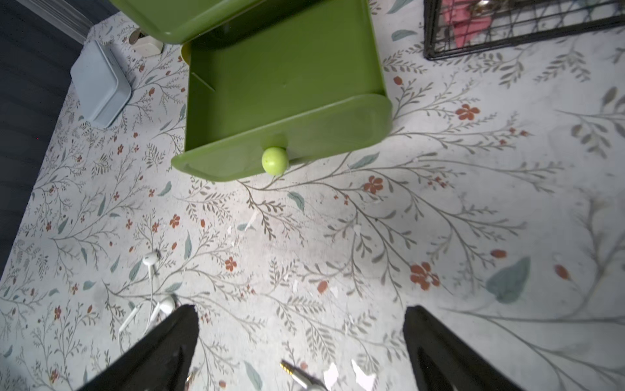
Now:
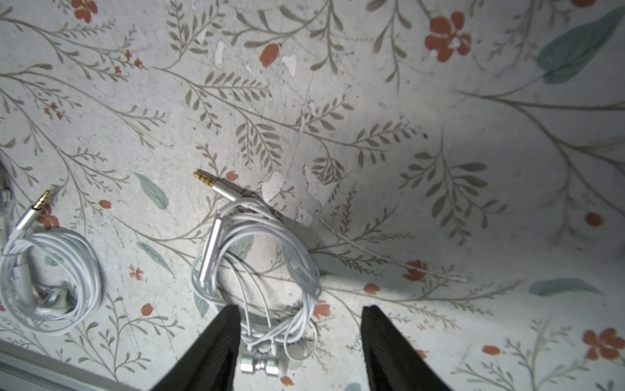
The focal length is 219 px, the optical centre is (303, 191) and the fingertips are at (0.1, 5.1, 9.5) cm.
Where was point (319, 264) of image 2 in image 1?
out of view
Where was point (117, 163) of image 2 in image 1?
[233, 353]
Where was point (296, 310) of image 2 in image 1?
out of view
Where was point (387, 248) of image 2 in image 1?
out of view
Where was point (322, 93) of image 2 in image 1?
[355, 309]
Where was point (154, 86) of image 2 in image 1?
[260, 304]
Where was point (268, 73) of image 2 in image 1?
[322, 296]
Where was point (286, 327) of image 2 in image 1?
out of view
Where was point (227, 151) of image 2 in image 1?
[300, 347]
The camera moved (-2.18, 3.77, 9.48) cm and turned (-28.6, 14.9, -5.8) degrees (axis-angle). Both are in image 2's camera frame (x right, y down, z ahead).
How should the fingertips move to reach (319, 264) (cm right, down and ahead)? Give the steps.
Same point in image 1: out of view, so can't triangulate
Estimated depth ~ 12.4 cm
Right of the camera ~ 0.9 cm
Down from the camera ~ 3.8 cm
Offset = (right, down, depth) - fingertips = (0.9, 3.8, 12.4) - (0.1, 5.1, 9.5) = (0.8, -1.3, 2.9) cm
Between the fingers? no
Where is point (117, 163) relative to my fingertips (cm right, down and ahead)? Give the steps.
Same point in image 1: (233, 353)
Lens distortion: small, but non-square pixels can throw off triangulation
Estimated depth ~ 13.0 cm
Right of the camera = (x - centre x) * depth / focal length = (117 - 303) * 13.0 / 219 = -11.0 cm
Down from the camera = (y - centre y) * depth / focal length = (163 - 191) * 13.0 / 219 = -1.7 cm
Offset = (right, down, depth) - fingertips = (-11.0, -1.7, 13.0) - (0.1, 5.1, 9.5) = (-11.1, -6.8, 3.5) cm
Between the fingers? no
